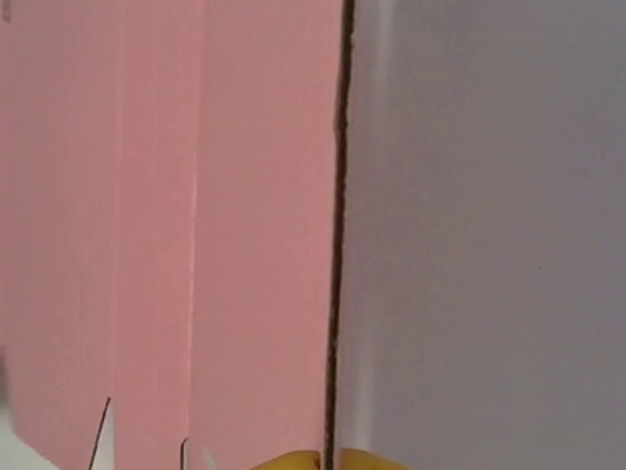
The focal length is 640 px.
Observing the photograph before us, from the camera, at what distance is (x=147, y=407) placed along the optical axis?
0.224 m

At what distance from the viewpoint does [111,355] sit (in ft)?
0.788

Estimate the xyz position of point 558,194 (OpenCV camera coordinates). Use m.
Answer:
(0.100, -0.017, 0.258)

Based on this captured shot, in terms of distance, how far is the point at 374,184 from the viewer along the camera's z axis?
0.263m

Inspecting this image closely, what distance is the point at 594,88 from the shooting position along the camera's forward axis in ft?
0.837

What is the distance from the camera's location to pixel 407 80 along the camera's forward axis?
0.856 ft

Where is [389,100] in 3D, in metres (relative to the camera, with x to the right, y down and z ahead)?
(0.031, -0.056, 0.262)

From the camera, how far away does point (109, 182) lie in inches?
9.34

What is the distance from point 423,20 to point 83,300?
0.582ft

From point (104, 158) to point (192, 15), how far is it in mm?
72

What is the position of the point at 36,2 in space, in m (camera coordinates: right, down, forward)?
(-0.116, -0.098, 0.266)

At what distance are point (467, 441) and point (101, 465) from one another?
15.4 centimetres

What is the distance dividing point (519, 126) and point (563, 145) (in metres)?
0.019

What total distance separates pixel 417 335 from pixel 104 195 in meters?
0.136

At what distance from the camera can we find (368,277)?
0.867 ft

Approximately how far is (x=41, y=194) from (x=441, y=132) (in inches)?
6.61

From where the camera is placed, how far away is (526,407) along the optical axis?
261mm

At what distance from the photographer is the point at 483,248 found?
26.0 centimetres
